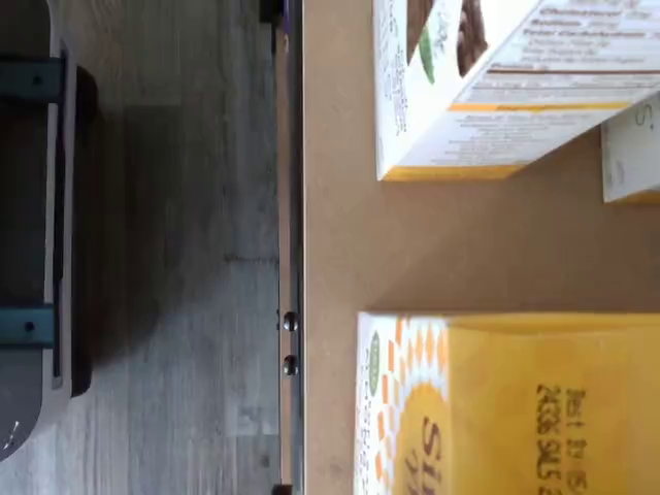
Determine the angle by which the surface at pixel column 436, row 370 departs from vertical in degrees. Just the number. 3
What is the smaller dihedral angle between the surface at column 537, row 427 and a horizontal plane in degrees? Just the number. 4
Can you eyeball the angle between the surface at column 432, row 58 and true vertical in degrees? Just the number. 0
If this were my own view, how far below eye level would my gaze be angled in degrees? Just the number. 83
